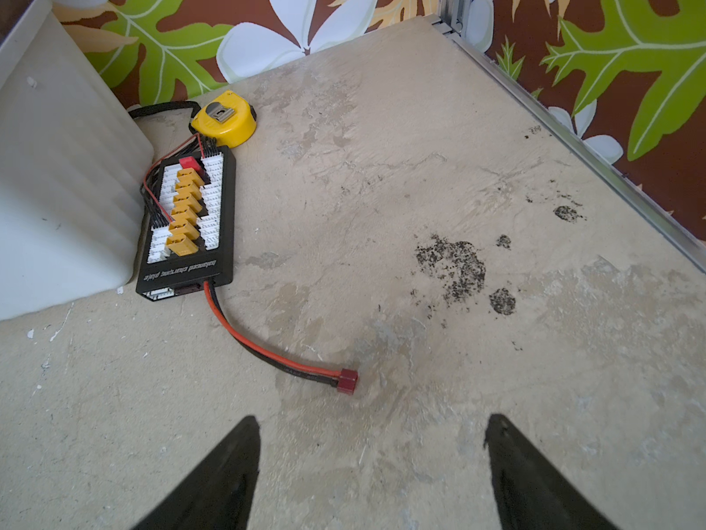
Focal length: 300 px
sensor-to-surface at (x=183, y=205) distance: 0.264m
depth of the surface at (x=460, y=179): 0.264m
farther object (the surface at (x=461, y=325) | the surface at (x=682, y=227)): the surface at (x=682, y=227)
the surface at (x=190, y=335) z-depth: 0.234m
